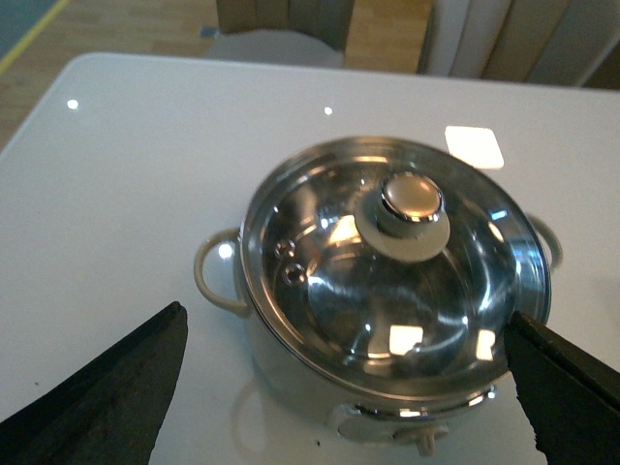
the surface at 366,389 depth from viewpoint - 24.5 cm
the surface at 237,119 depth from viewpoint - 61.3 cm
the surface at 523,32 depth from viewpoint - 103.7 cm
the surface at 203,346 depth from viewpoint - 39.3 cm
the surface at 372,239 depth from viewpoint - 27.1 cm
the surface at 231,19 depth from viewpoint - 133.7 cm
